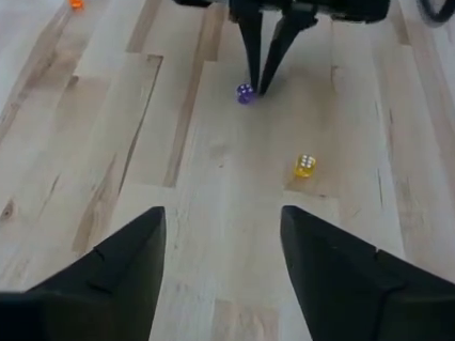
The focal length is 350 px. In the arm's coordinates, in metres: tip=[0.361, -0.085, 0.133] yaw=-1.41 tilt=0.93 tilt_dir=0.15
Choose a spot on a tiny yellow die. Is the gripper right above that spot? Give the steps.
Tiny yellow die: at (303, 170)
Where the gripper would land: (208, 307)
Error right in the image ~ 0.080 m
Error up in the image ~ 0.105 m
Image right, in the arm's axes = (cos(yaw), sin(yaw)) = (cos(-1.41), sin(-1.41)) = (0.160, -0.987)
Image up, in the arm's axes = (-sin(yaw), cos(yaw)) = (0.987, 0.160)
Move = error right * image right + error up * image up = 0.080 * (0.160, -0.987) + 0.105 * (0.987, 0.160) = (0.116, -0.062) m
Goal = tip + move = (0.361, -0.085) + (0.116, -0.062) = (0.477, -0.147) m
Length of the move = sqrt(0.116**2 + (-0.062)**2) = 0.132 m
Lined up (within 0.02 m)? 0.132 >= 0.02, so no
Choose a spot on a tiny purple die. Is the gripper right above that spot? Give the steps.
Tiny purple die: at (245, 91)
Where the gripper would land: (208, 307)
Error right in the image ~ 0.038 m
Error up in the image ~ 0.192 m
Image right, in the arm's axes = (cos(yaw), sin(yaw)) = (cos(-1.41), sin(-1.41)) = (0.160, -0.987)
Image up, in the arm's axes = (-sin(yaw), cos(yaw)) = (0.987, 0.160)
Move = error right * image right + error up * image up = 0.038 * (0.160, -0.987) + 0.192 * (0.987, 0.160) = (0.196, -0.007) m
Goal = tip + move = (0.361, -0.085) + (0.196, -0.007) = (0.557, -0.092) m
Length of the move = sqrt(0.196**2 + (-0.007)**2) = 0.196 m
Lined up (within 0.02 m)? 0.196 >= 0.02, so no
